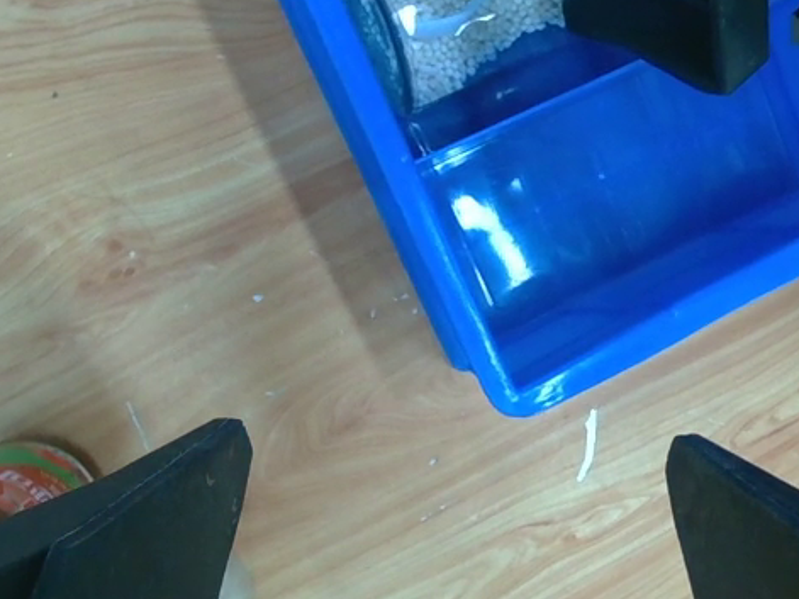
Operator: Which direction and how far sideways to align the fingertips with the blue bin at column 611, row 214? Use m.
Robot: right 0.066 m
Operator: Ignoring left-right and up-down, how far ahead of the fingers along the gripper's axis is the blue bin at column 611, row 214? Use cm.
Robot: approximately 17.5 cm
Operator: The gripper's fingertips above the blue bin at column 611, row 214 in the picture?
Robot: no
